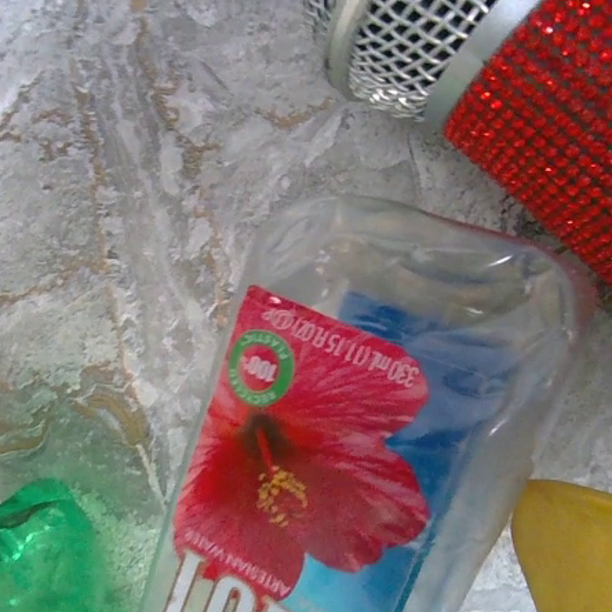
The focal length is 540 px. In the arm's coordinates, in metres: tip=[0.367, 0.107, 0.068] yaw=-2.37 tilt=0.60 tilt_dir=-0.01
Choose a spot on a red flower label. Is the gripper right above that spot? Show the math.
Red flower label: pixel (354, 445)
Where the gripper would land: (251, 511)
Gap right in the picture ~ 0.019 m
Gap up in the picture ~ 0.014 m
Picture right, in the arm's axes = (cos(yaw), sin(yaw)) = (cos(-2.37), sin(-2.37)) = (-0.717, -0.697)
Picture up, in the arm's axes = (-sin(yaw), cos(yaw)) = (0.697, -0.717)
Move = gap right * picture right + gap up * picture up = 0.019 * (-0.717, -0.697) + 0.014 * (0.697, -0.717) = (-0.004, -0.023) m
Goal = tip + move = (0.367, 0.107) + (-0.004, -0.023) = (0.363, 0.084) m
Length of the move = sqrt((-0.004)**2 + (-0.023)**2) = 0.023 m
Lined up (within 0.02 m)? 0.023 >= 0.02, so no
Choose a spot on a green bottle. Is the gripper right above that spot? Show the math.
Green bottle: pixel (36, 561)
Where the gripper would land: (251, 511)
Gap right in the picture ~ -0.066 m
Gap up in the picture ~ -0.029 m
Picture right, in the arm's axes = (cos(yaw), sin(yaw)) = (cos(-2.37), sin(-2.37)) = (-0.717, -0.697)
Picture up, in the arm's axes = (-sin(yaw), cos(yaw)) = (0.697, -0.717)
Move = gap right * picture right + gap up * picture up = -0.066 * (-0.717, -0.697) + (-0.029) * (0.697, -0.717) = (0.027, 0.067) m
Goal = tip + move = (0.367, 0.107) + (0.027, 0.067) = (0.394, 0.174) m
Length of the move = sqrt(0.027**2 + 0.067**2) = 0.072 m
Lined up (within 0.02 m)? 0.072 >= 0.02, so no
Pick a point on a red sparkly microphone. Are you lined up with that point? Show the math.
Red sparkly microphone: pixel (574, 130)
Where the gripper would land: (251, 511)
Gap right in the picture ~ 0.049 m
Gap up in the picture ~ 0.061 m
Picture right, in the arm's axes = (cos(yaw), sin(yaw)) = (cos(-2.37), sin(-2.37)) = (-0.717, -0.697)
Picture up, in the arm's axes = (-sin(yaw), cos(yaw)) = (0.697, -0.717)
Move = gap right * picture right + gap up * picture up = 0.049 * (-0.717, -0.697) + 0.061 * (0.697, -0.717) = (0.007, -0.078) m
Goal = tip + move = (0.367, 0.107) + (0.007, -0.078) = (0.374, 0.029) m
Length of the move = sqrt(0.007**2 + (-0.078)**2) = 0.078 m
Lined up (within 0.02 m)? 0.078 >= 0.02, so no
